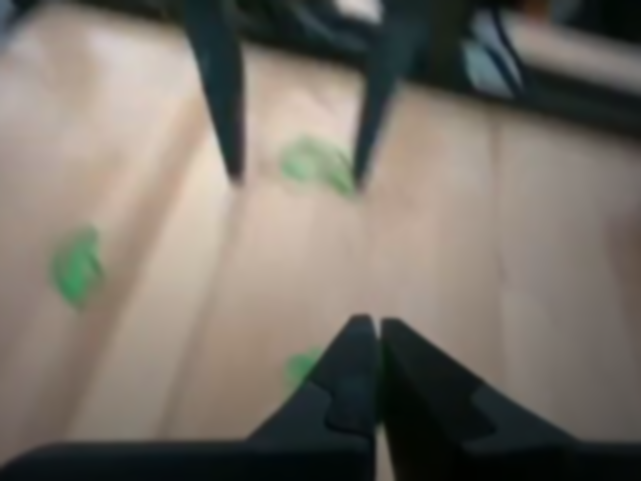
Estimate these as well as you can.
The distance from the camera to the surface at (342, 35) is 0.465 m.
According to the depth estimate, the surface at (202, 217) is 0.339 m from the camera.
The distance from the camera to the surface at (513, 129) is 0.463 m.
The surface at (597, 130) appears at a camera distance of 0.481 m.
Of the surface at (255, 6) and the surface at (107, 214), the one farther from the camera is the surface at (255, 6).
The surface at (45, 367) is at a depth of 0.263 m.
